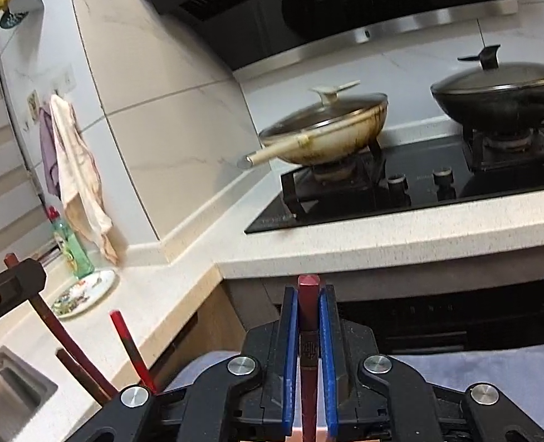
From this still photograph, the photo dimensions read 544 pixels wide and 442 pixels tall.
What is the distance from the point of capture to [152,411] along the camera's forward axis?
0.212ft

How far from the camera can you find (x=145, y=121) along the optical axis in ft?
2.431

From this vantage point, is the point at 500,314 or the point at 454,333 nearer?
the point at 500,314

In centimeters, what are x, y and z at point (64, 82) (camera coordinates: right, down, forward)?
(-49.4, -31.5, 65.2)

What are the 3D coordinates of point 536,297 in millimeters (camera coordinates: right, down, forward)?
(450, 137, 456)

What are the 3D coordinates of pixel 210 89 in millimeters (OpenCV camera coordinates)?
(-191, -389, 968)

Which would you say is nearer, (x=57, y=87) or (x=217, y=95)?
(x=57, y=87)

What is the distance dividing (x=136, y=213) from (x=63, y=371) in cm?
37.9

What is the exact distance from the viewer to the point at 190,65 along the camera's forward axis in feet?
2.932

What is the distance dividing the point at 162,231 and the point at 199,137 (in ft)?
0.973

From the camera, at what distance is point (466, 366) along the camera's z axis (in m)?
0.321

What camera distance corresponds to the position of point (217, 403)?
0.065m

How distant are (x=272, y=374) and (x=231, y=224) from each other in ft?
2.538

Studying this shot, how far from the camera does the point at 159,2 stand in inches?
28.67

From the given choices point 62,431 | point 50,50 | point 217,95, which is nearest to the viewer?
point 62,431

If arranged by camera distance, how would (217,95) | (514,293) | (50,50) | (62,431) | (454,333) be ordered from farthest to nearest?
(217,95), (50,50), (454,333), (514,293), (62,431)

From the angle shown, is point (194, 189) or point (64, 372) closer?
point (64, 372)

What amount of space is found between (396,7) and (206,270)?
78.9 cm

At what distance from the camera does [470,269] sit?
481mm

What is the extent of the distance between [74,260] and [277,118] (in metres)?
0.779

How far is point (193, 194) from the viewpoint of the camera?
0.864 meters

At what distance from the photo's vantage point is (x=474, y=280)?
489 millimetres

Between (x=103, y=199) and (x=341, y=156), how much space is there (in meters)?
0.566
